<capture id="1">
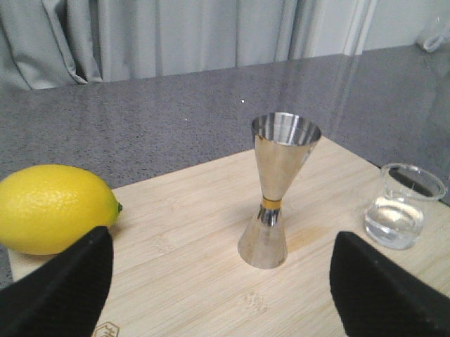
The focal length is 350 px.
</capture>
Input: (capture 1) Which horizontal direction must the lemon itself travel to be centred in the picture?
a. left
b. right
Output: b
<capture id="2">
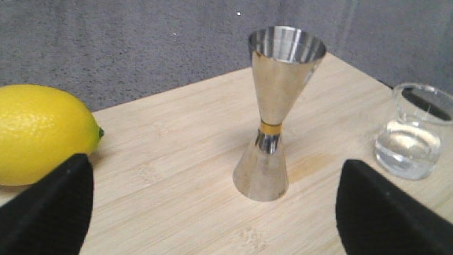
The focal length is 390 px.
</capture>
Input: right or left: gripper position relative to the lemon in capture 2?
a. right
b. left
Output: a
